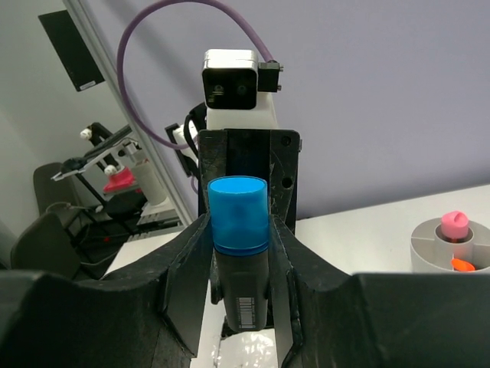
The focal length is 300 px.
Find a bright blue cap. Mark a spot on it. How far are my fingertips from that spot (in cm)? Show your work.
Where the fingertips would meet: pixel (239, 220), depth: about 14.9 cm
Bright blue cap: pixel (239, 207), depth: about 13.0 cm
Ahead = object depth - fingertip depth = 13.0 - 14.9 = -1.9 cm
Right of the fingertips: about 0.0 cm
Down from the fingertips: about -0.8 cm
Total distance = sqrt(ahead^2 + right^2 + down^2) = sqrt((-1.9)^2 + 0.0^2 + (-0.8)^2) = 2.1 cm
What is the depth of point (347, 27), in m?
0.672
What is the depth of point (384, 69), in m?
0.713
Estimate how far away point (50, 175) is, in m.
2.530
